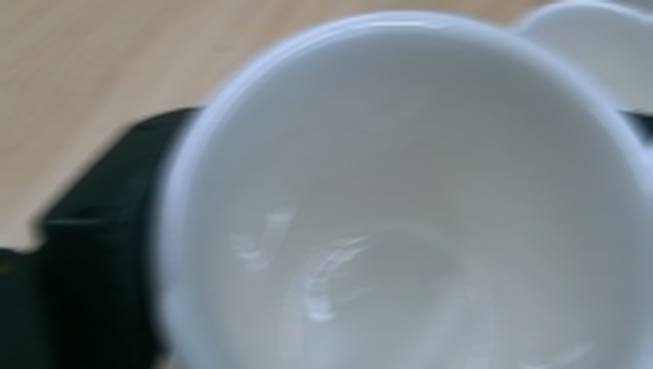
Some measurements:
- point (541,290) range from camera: 95 mm
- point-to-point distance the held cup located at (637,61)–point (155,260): 162 mm
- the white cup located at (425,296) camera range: 103 mm
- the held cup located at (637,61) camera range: 180 mm
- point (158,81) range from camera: 246 mm
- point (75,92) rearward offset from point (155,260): 160 mm
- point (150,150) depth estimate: 91 mm
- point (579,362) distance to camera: 83 mm
